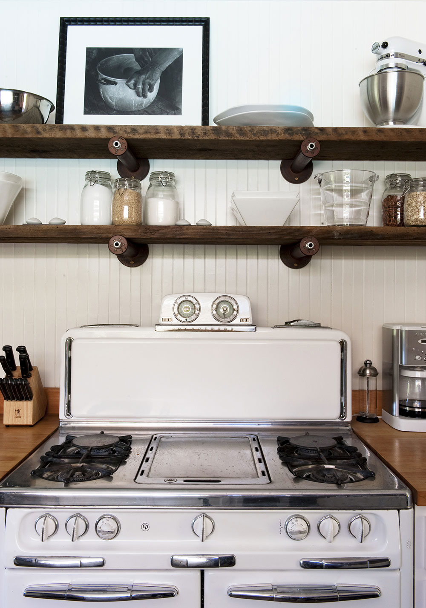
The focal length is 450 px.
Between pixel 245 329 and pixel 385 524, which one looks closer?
pixel 385 524

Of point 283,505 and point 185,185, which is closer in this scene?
point 283,505

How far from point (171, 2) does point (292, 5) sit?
1.61 ft

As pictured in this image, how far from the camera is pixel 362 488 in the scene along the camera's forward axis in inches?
44.6

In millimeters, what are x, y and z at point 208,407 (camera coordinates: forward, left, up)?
(1594, 17, -370)

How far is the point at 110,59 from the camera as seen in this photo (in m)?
1.79

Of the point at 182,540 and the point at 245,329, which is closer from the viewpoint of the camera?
the point at 182,540

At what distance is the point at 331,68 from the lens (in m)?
1.82

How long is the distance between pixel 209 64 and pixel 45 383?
1444 millimetres

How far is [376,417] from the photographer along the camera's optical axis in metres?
1.71

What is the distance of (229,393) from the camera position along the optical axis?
1.60m

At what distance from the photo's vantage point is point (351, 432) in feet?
5.24

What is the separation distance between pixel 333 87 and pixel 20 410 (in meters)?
1.74

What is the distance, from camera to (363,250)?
1820 millimetres

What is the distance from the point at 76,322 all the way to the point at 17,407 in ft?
1.28

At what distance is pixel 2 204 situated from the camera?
1.61 meters

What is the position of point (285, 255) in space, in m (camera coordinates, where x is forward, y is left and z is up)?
(1.78, -0.29, 0.19)

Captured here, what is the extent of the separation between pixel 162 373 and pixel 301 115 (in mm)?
1024

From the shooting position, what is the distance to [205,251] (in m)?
1.80

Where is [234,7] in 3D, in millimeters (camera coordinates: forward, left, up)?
(1812, -87, 1198)

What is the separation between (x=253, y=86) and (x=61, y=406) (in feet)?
4.77
